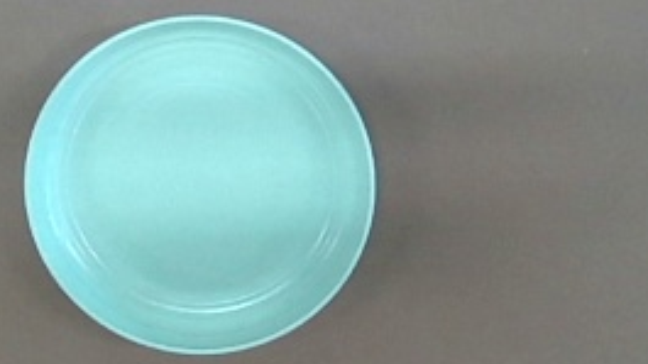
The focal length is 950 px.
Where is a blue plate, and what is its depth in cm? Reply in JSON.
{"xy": [201, 155], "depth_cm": 54.9}
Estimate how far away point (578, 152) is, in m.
0.548
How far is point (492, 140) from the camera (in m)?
0.548
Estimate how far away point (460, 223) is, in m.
0.559
